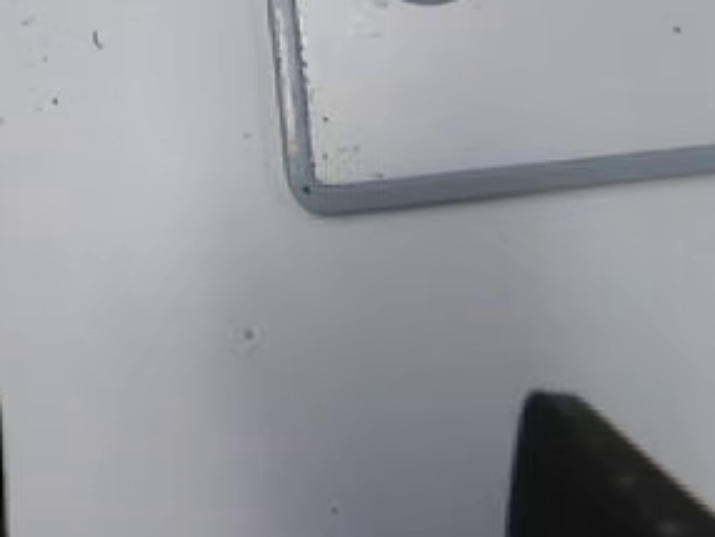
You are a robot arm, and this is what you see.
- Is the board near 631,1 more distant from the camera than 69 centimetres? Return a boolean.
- false
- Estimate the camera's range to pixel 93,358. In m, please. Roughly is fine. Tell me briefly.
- In camera coordinates, pixel 93,358 has a depth of 0.35 metres.
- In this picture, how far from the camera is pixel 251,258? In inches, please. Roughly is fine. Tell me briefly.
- The camera is separated from pixel 251,258 by 14 inches.
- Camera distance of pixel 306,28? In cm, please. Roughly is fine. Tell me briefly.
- Along the camera's viewing axis, pixel 306,28 is 35 centimetres out.
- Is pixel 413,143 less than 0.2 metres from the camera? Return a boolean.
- false
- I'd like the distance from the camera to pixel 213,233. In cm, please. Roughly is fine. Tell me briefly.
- The distance between the lens and pixel 213,233 is 36 centimetres.
